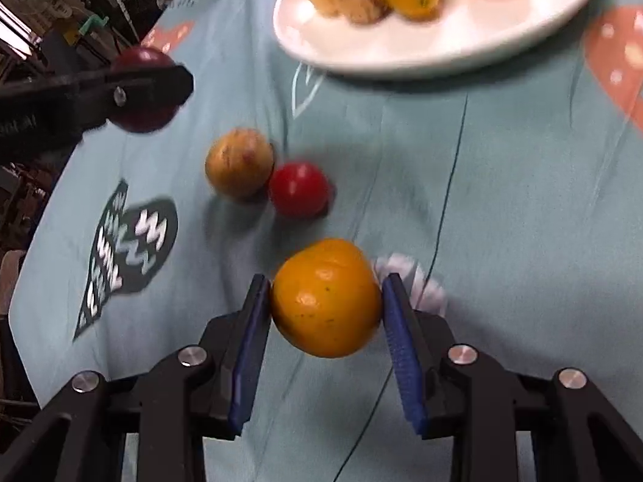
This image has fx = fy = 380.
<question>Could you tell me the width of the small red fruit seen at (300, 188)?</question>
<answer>3.4 centimeters</answer>
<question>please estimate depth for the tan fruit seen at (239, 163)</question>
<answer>21.4 centimeters</answer>
